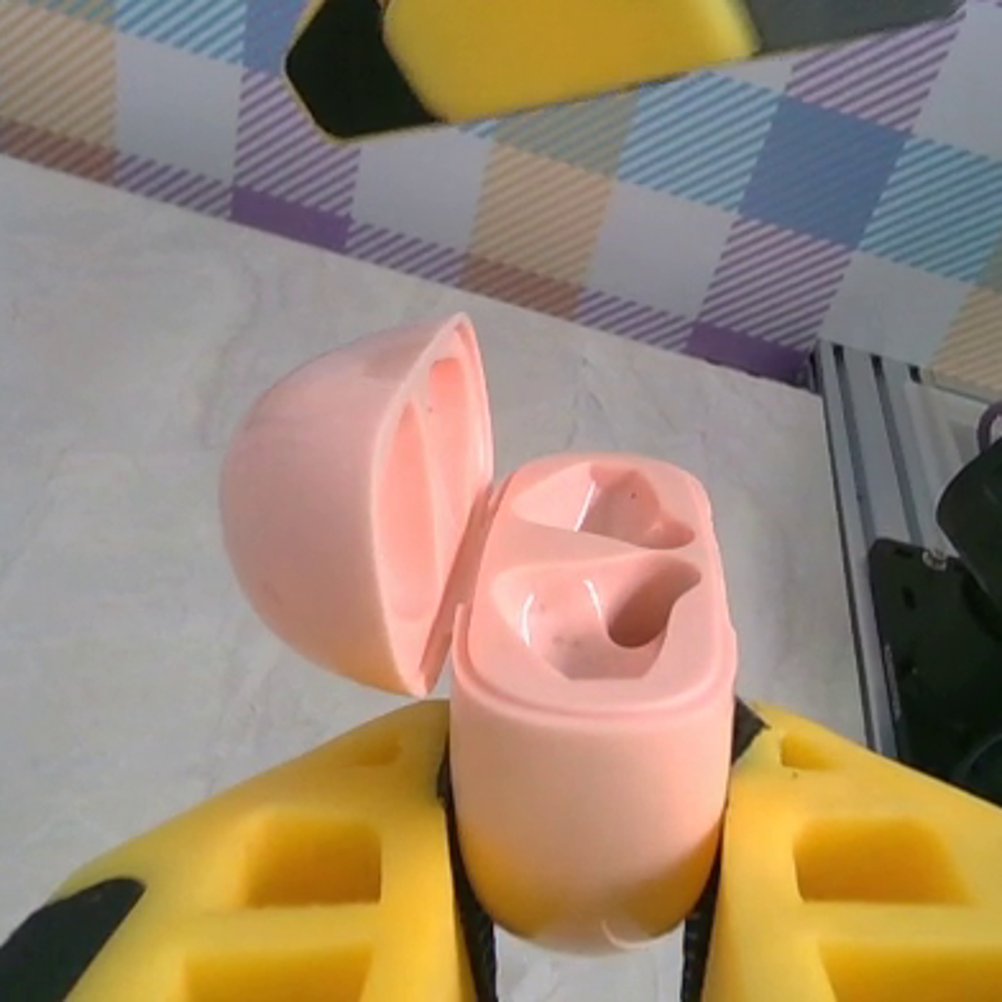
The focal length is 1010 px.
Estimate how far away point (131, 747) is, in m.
0.359
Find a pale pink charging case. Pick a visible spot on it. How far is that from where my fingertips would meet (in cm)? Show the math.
Where the fingertips would meet: pixel (592, 771), depth ≈ 9.3 cm
Pale pink charging case: pixel (573, 581), depth ≈ 7.7 cm
Forward = object depth − fingertip depth = 7.7 − 9.3 = -1.6 cm
Right of the fingertips ≈ -0.2 cm
Down from the fingertips ≈ -2.1 cm
Straight-line distance = √(forward² + right² + down²) = √((-1.6)² + (-0.2)² + (-2.1)²) = 2.6 cm
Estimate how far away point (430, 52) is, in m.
0.119
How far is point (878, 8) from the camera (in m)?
0.120
